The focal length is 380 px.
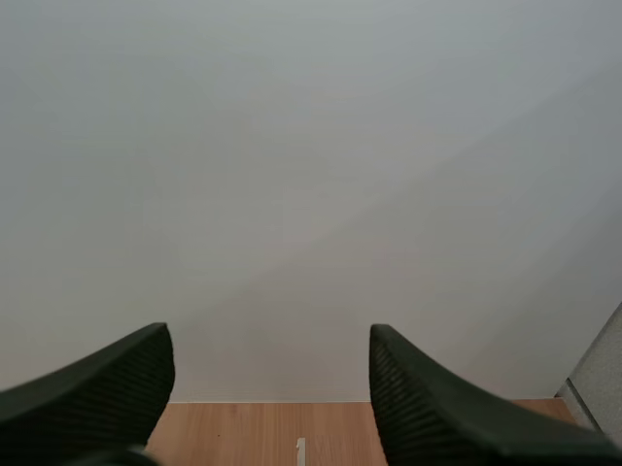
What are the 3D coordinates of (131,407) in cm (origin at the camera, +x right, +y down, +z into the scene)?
(-4.4, 4.2, 9.1)

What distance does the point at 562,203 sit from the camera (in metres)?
0.39

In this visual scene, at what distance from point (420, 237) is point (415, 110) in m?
0.14

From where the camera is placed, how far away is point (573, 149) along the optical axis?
0.35m

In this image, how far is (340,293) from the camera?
1.529 ft

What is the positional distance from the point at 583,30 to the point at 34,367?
777 mm

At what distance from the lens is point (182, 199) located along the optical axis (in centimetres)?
37.9

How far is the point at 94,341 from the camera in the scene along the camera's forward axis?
0.52 metres

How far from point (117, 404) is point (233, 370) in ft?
1.68

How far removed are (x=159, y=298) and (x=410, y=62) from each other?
38.4cm

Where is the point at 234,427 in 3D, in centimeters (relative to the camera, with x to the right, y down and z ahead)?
(-12.4, 30.1, 58.9)

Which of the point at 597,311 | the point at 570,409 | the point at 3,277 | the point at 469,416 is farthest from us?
the point at 570,409

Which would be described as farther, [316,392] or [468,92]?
[316,392]

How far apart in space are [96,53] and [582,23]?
0.38 meters

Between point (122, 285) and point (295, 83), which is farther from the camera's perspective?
point (122, 285)

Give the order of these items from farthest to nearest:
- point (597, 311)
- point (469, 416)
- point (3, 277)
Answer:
point (597, 311)
point (3, 277)
point (469, 416)

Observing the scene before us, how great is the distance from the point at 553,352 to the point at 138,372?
24.29 inches

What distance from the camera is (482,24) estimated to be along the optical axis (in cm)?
28.8

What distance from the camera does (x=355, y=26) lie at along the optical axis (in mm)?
287

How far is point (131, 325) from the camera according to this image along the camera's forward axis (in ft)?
1.65

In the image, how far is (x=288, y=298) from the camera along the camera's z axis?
470 mm

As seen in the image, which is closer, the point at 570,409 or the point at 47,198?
the point at 47,198

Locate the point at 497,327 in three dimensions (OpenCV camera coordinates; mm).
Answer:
(251, 124, 510)
